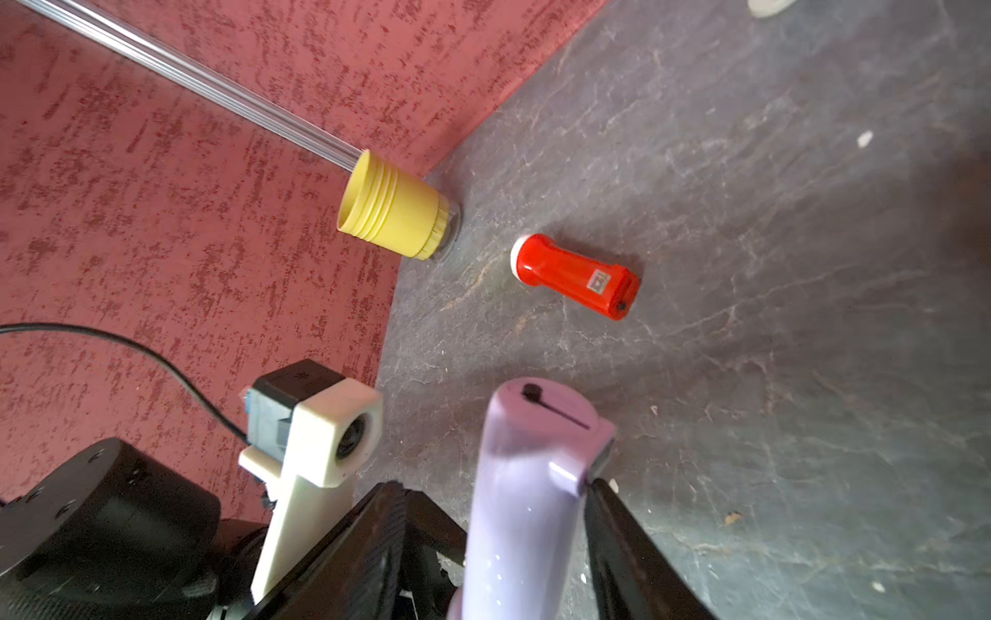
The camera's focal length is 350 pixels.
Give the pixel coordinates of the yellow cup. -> <394, 220>
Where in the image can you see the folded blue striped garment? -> no folded blue striped garment visible
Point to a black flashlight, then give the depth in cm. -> not in frame
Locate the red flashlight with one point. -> <576, 275>
